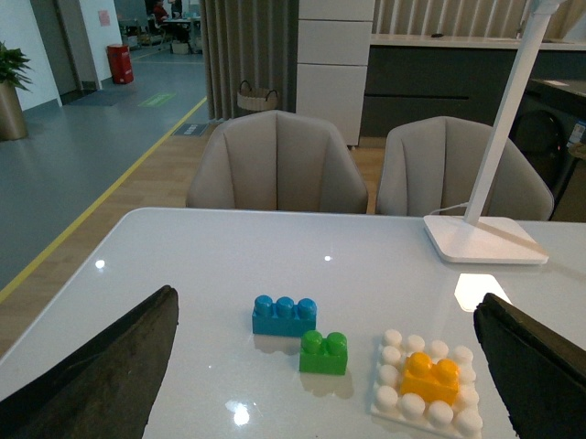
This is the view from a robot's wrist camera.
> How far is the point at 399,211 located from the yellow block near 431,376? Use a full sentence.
Measured point to point, the point at 399,211 and the yellow block near 431,376 are 22.1 inches apart.
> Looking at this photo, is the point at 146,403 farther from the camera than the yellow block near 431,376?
no
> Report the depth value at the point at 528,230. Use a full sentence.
The estimated depth of the point at 528,230 from the camera is 33.0 inches.
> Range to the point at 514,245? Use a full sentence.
Judging by eye, the point at 514,245 is 29.6 inches from the camera.
